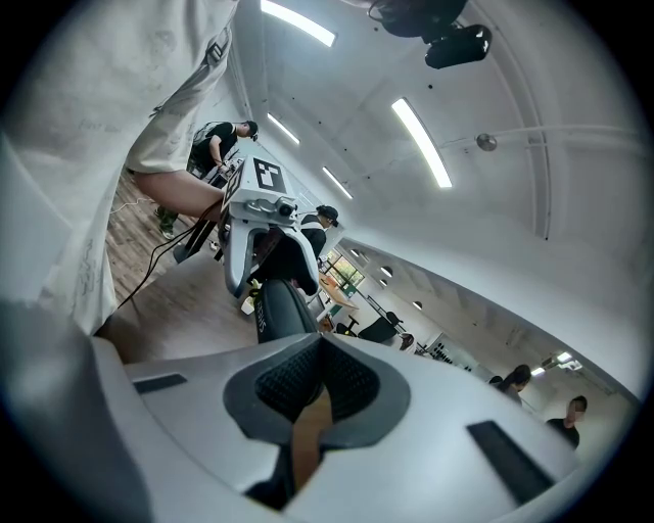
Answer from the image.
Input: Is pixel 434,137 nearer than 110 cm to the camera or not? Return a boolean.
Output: False
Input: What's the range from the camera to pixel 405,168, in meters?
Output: Its depth is about 2.840 m.
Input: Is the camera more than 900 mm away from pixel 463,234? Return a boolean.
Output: True
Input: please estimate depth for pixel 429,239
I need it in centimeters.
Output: 276.6 cm from the camera.
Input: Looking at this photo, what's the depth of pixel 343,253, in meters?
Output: Maybe 6.021 m.
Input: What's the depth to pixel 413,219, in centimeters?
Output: I'd say 349.1 cm.
